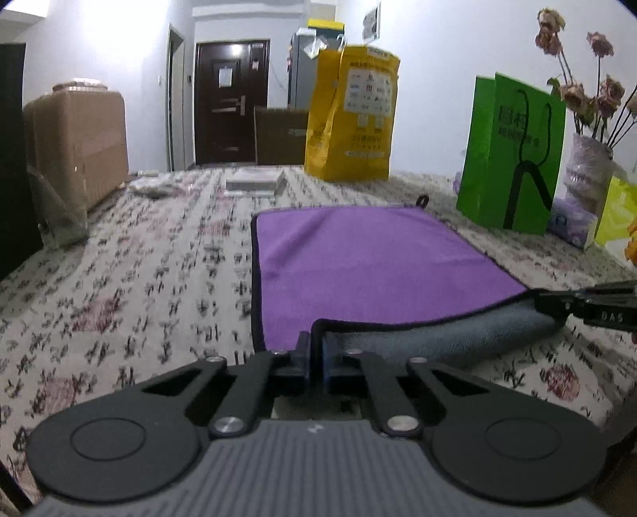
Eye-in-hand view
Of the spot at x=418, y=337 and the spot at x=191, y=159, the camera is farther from the spot at x=191, y=159.
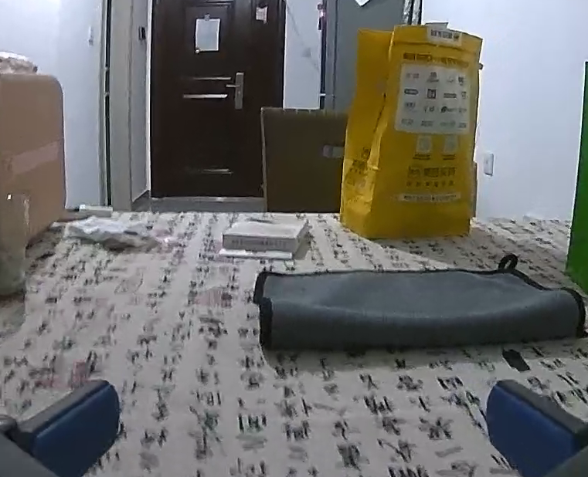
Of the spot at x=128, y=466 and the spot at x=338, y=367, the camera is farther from the spot at x=338, y=367.
